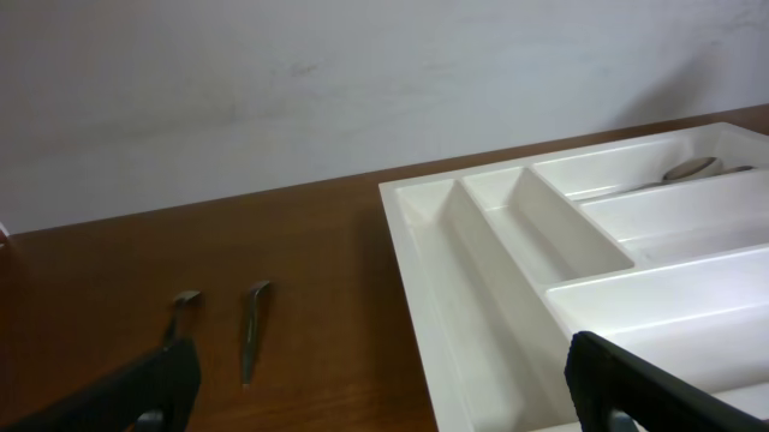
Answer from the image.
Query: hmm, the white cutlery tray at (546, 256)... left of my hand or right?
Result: right
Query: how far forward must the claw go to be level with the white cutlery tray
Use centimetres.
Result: 25.3
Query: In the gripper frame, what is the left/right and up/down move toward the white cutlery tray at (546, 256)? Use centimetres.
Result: right: 15.5; down: 12.9
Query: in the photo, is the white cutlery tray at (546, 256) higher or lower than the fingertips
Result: higher
